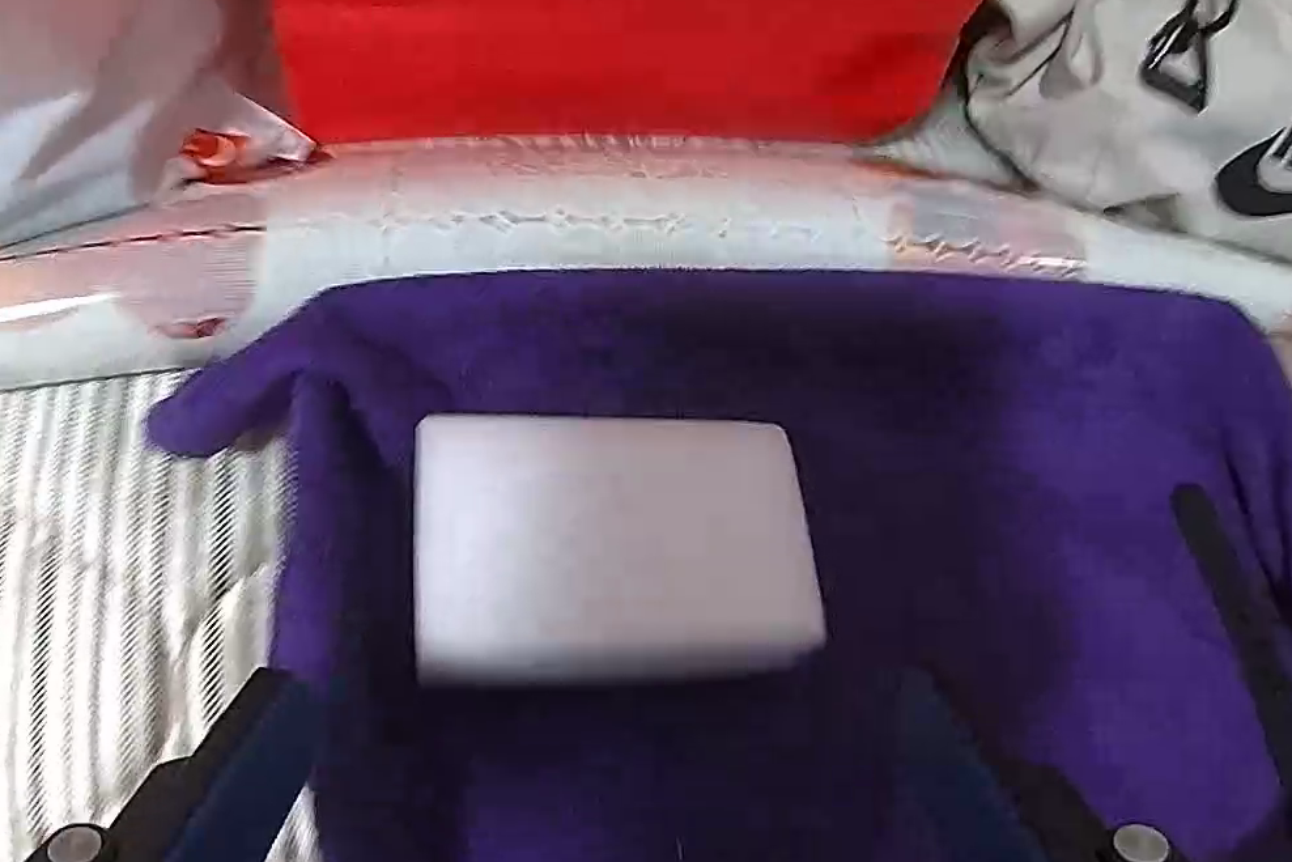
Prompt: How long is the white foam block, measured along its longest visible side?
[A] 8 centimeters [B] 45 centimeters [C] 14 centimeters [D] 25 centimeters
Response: [A] 8 centimeters

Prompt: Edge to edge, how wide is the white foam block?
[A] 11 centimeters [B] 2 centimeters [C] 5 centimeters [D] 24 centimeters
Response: [C] 5 centimeters

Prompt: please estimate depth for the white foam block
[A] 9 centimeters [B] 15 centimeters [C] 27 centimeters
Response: [B] 15 centimeters

